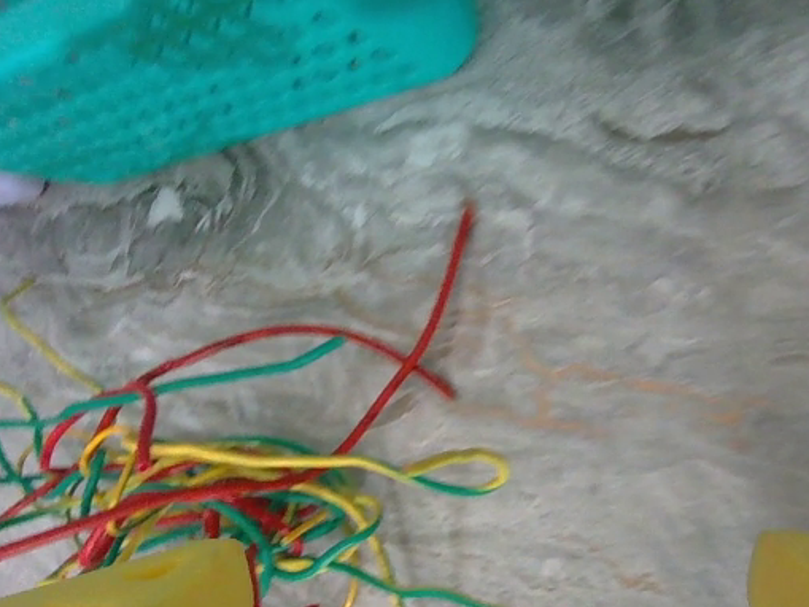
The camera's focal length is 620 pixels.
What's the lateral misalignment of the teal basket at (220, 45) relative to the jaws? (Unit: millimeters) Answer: left by 73 mm
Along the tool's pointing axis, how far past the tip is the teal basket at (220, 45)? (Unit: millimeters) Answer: 111 mm
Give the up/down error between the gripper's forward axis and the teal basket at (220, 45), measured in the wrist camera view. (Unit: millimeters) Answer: up by 71 mm
